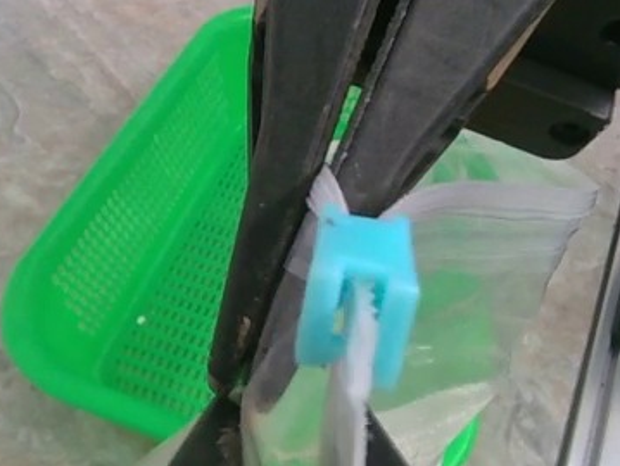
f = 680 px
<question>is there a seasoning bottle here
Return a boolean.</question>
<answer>false</answer>
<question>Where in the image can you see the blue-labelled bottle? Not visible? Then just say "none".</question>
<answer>none</answer>
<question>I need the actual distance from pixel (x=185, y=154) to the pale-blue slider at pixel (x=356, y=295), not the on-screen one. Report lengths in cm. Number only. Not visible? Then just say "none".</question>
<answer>46.6</answer>
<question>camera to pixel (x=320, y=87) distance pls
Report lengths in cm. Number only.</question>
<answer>8.2</answer>
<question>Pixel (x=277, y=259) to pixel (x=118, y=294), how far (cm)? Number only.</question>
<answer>40.6</answer>
